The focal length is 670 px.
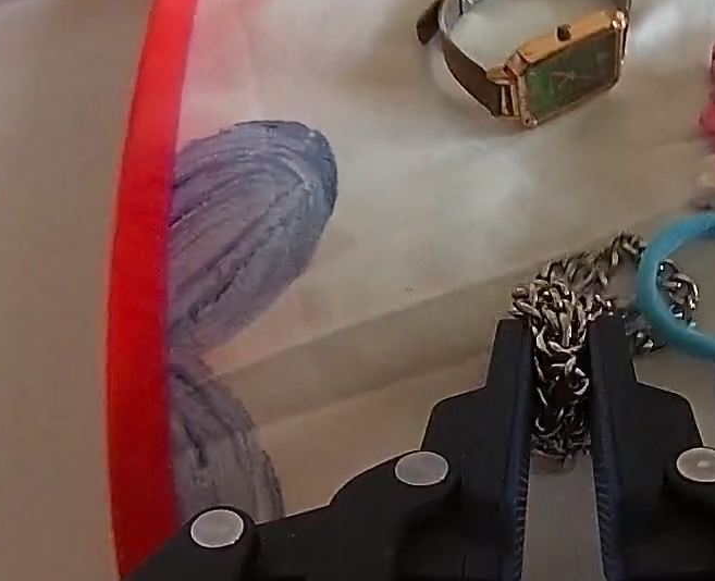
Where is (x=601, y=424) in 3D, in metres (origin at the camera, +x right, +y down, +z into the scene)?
(0.034, 0.020, 0.091)

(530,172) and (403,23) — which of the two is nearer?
(530,172)

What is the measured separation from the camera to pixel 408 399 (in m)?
0.14

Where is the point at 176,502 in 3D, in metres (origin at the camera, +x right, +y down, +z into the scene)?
(-0.041, 0.046, 0.137)

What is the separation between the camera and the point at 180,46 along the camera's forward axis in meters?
0.19

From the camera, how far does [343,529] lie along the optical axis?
7.6 centimetres

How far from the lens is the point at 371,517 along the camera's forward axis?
77mm

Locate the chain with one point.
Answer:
(565,295)

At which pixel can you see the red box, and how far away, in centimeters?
[157, 121], 16.9 centimeters

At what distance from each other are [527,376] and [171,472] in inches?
3.22

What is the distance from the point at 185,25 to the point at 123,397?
12.5 cm

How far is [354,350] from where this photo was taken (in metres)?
0.14

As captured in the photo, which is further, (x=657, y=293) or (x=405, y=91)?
(x=405, y=91)

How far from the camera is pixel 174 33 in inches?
7.37

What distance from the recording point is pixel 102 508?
143mm

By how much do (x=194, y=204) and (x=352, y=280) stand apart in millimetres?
52

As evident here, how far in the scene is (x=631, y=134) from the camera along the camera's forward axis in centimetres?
15.3

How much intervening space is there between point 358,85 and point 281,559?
0.442 feet

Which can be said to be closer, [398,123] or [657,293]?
[657,293]
